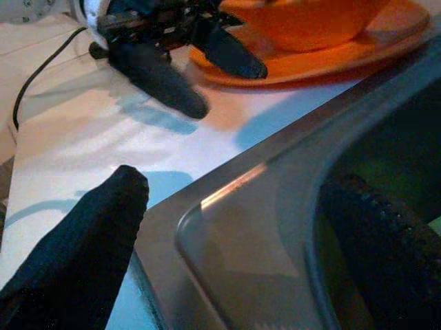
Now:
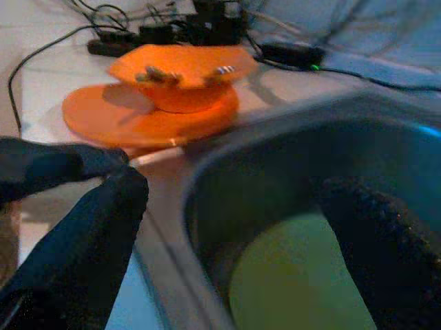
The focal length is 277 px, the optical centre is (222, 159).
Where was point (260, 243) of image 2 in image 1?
hidden
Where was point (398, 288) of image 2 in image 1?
on the gripper
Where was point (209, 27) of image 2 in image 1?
out of view
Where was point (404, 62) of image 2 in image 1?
out of view
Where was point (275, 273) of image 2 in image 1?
out of view
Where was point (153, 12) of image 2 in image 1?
out of view
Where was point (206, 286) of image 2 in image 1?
out of view
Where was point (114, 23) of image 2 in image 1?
hidden
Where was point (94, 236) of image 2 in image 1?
on the gripper
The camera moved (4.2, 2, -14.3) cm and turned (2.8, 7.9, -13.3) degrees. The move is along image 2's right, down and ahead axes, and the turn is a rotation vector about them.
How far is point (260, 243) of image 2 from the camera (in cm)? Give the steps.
Same point in image 1: hidden, so can't triangulate
Estimated depth ≈ 40.0 cm
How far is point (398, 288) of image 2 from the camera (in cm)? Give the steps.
Same point in image 1: it moves with the camera, so can't triangulate
Estimated depth ≈ 6.5 cm
